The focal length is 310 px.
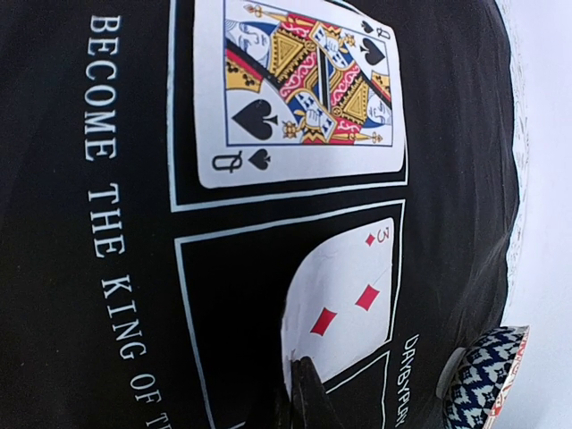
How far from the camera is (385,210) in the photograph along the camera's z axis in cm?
11.7

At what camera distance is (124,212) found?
0.06 m

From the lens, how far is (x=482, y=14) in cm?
19.3

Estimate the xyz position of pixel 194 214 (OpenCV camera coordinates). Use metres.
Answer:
(-0.022, 0.000, 0.071)

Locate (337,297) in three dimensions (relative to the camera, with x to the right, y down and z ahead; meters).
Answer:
(0.018, 0.030, 0.104)

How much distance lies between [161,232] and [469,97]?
0.20 meters

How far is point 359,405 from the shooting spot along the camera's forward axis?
12.7cm

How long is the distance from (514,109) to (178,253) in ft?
1.16

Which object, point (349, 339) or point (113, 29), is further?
point (349, 339)

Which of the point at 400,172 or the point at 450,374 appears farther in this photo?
the point at 450,374

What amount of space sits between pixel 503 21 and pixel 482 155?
0.757 ft

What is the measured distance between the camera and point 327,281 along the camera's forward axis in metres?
0.10

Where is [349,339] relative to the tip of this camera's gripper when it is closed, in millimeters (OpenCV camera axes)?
(23, -2, 19)

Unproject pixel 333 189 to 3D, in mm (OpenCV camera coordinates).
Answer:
(15, -8, 98)

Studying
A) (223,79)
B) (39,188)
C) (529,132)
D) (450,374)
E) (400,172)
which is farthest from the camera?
(529,132)

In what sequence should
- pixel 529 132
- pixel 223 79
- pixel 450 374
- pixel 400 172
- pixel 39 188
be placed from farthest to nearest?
pixel 529 132, pixel 450 374, pixel 400 172, pixel 223 79, pixel 39 188

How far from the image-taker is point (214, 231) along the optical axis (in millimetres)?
75

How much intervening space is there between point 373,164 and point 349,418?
119mm

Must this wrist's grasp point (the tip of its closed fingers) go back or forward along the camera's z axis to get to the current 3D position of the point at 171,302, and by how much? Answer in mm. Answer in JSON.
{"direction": "back", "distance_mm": 24}

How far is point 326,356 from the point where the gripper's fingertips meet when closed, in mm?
18

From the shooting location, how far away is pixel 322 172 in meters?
0.09

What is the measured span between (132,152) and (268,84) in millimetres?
41

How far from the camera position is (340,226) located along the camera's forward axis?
0.334 ft

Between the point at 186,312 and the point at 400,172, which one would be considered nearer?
the point at 186,312

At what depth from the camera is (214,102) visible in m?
0.07

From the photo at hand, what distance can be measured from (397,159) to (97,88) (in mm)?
108

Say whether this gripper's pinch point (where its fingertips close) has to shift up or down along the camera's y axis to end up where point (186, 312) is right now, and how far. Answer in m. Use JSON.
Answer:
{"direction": "up", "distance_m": 0.027}
